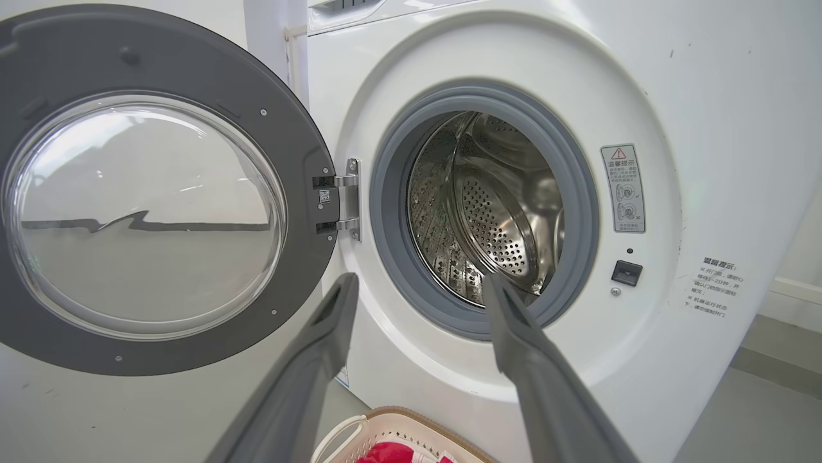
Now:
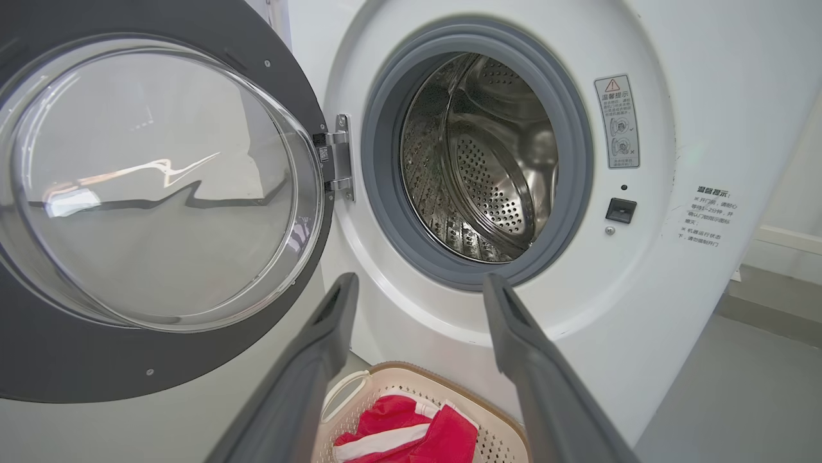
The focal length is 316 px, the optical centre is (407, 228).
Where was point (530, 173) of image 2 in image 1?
[534, 218]
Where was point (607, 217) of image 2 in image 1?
[613, 278]
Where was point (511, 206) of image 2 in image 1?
[514, 247]
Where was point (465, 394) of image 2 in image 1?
[465, 446]
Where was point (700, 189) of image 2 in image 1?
[706, 260]
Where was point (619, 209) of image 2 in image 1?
[625, 271]
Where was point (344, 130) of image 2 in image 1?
[354, 173]
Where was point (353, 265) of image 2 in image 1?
hidden
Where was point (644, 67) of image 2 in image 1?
[650, 140]
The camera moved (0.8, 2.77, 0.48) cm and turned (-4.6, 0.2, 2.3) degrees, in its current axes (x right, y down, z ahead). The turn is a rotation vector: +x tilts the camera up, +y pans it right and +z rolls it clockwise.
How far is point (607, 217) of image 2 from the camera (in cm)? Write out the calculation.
In image 1: (613, 278)
Lens distortion: small
With the camera's turn undone = (613, 278) rotated by (4.6, -0.2, -2.3) degrees = (611, 244)
Disparity in y = 244 - 217 = 27 px
Pixels from centre = 244 - 228 = 16 px
Depth = (focal length * move down - pixels from centre * move ahead) / disparity = (316 * 2.77 - 16 * 0.48) / 27 = (875.32 - 7.68) / 27 = 867.64 / 27 = 32.1 cm
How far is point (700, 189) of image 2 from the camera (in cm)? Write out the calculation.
In image 1: (706, 260)
Lens distortion: too large to triangulate
Depth by eye: about 24.5 cm
